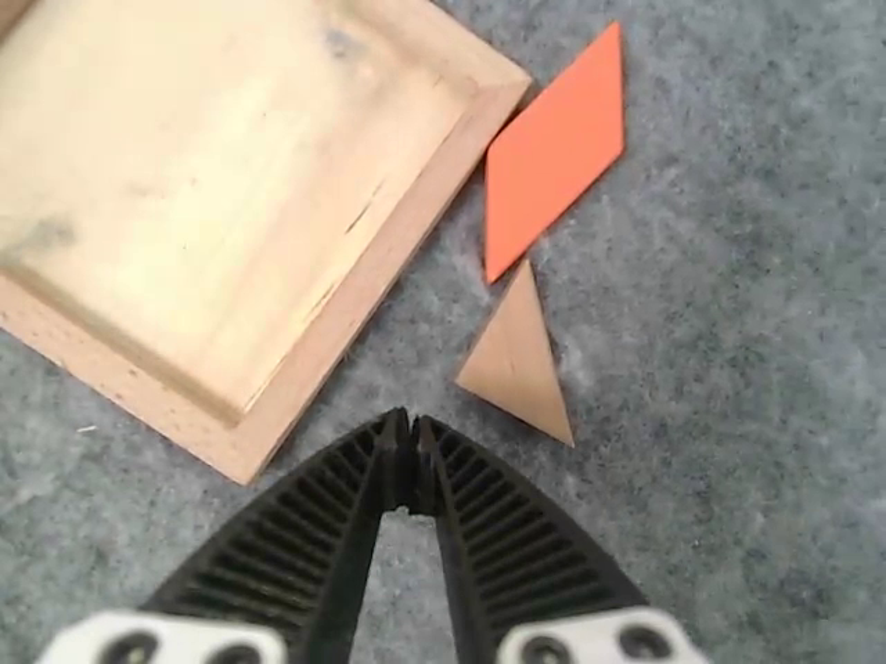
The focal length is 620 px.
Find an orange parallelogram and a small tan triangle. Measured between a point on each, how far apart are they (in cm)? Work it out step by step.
Orange parallelogram: pixel (554, 145), depth ≈ 15.6 cm
Small tan triangle: pixel (521, 360), depth ≈ 15.2 cm
Difference across the image ≈ 5.4 cm
Depth difference = 15.6 − 15.2 = 0.4 cm
Distance = √(difference across the image² + depth difference²) = √(5.4² + 0.4²) = 5.4 cm
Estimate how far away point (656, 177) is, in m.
0.168
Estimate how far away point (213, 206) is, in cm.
15.4
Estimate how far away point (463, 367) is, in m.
0.154
